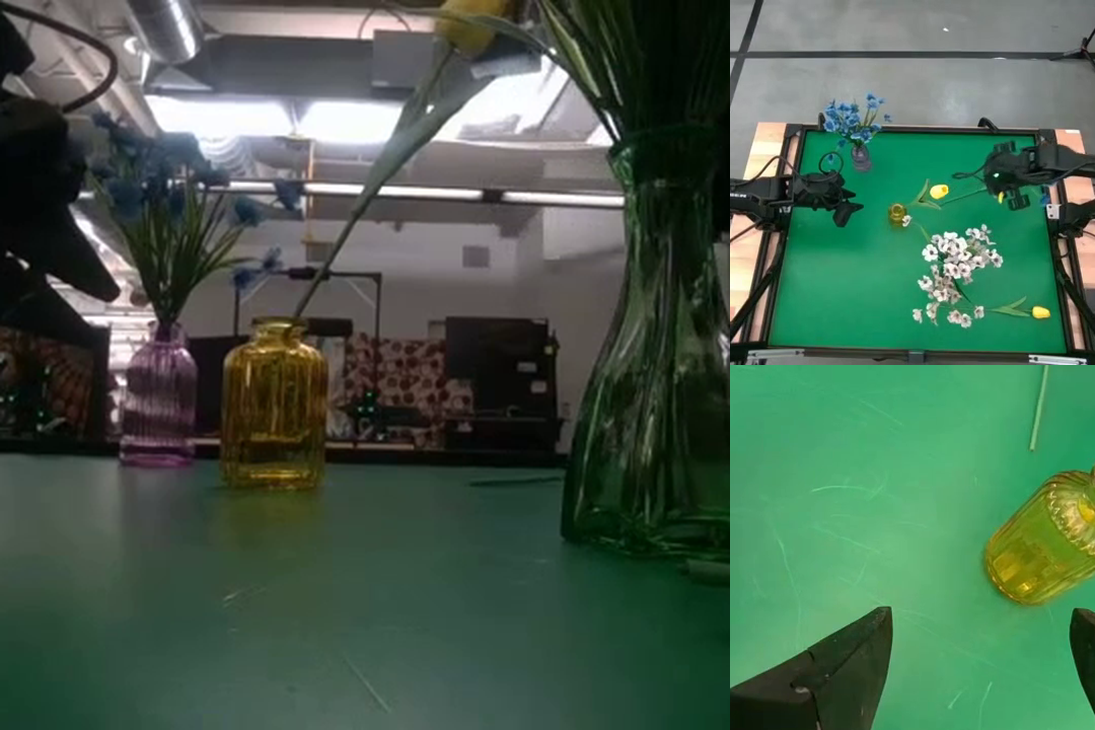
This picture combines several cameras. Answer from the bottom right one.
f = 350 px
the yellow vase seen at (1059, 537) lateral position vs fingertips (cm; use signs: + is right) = +5.3
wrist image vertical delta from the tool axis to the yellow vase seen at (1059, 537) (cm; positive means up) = +0.5
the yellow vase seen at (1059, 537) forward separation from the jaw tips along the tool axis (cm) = 8.3
